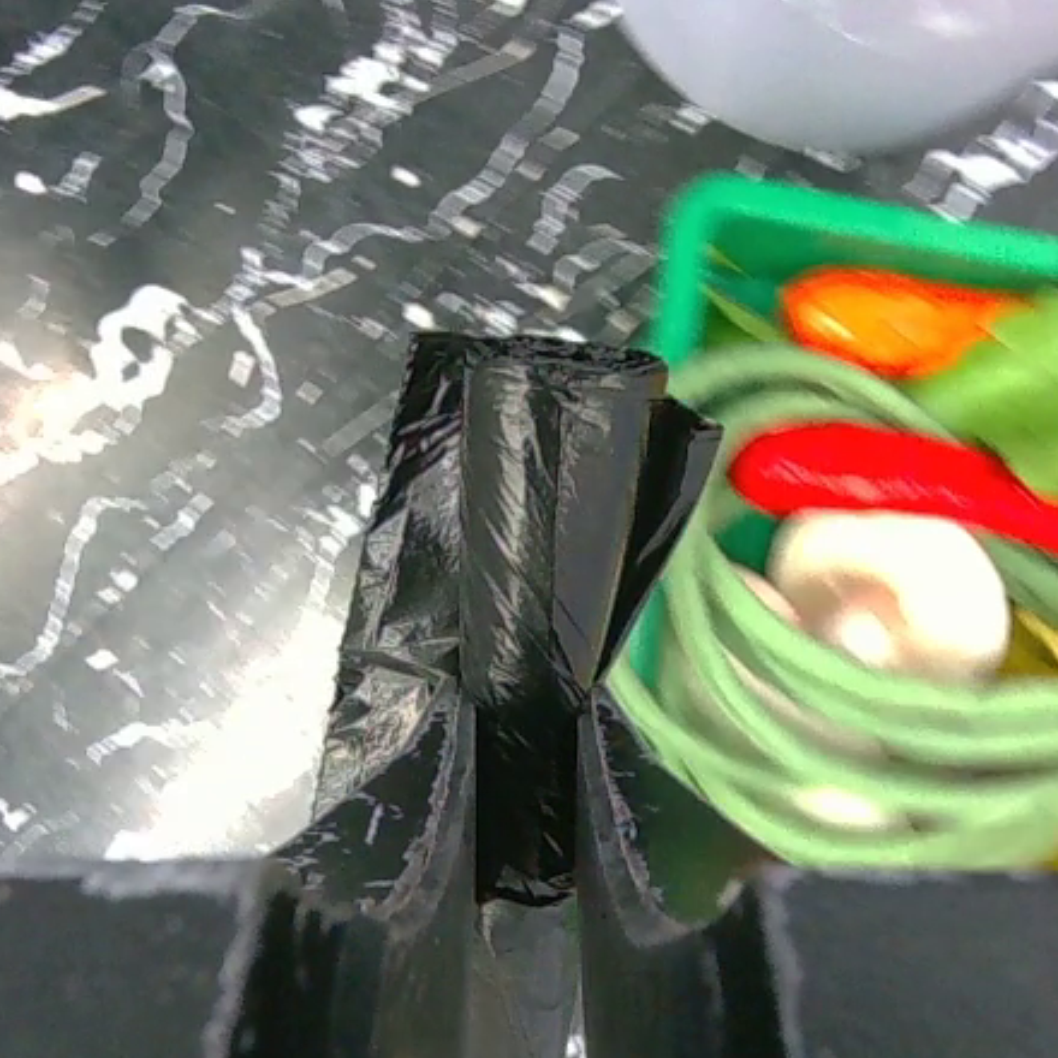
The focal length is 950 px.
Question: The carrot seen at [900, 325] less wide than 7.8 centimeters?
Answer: Yes.

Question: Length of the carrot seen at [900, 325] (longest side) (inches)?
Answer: 2.6 inches.

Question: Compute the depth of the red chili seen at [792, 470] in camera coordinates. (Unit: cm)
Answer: 30.4 centimeters.

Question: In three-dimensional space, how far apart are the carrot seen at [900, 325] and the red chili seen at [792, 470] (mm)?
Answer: 61 millimeters.

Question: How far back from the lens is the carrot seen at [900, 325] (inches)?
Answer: 12.2 inches.

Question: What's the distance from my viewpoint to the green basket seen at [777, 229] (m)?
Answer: 0.299 meters.

